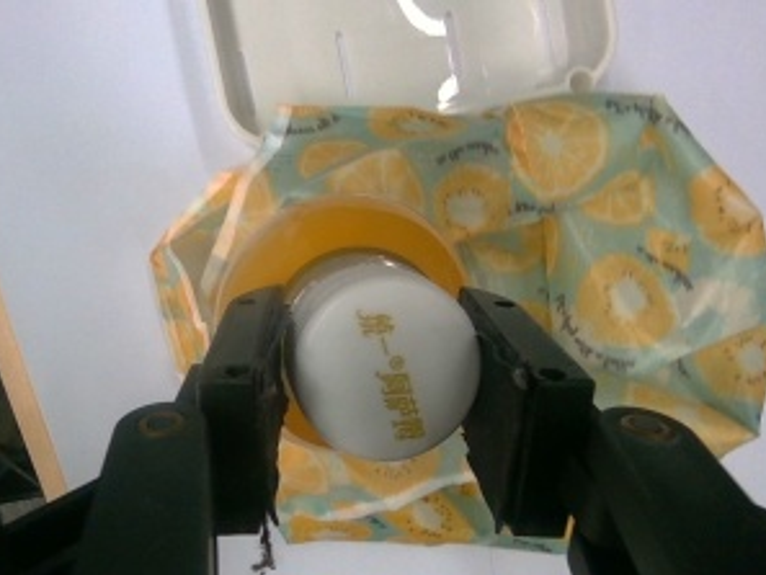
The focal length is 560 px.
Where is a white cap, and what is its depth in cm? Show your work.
Pixel: (385, 362)
Endpoints: (290, 359), (478, 359)
Size in the image = 478 - 290 = 188 px
Actual size ≈ 3.1 cm
Distance = focal length × actual size / size in the image = 560 × 3.1 / 188 = 9.2 cm
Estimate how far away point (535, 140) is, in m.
0.267
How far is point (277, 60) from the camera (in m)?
0.307
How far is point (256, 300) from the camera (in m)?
0.109
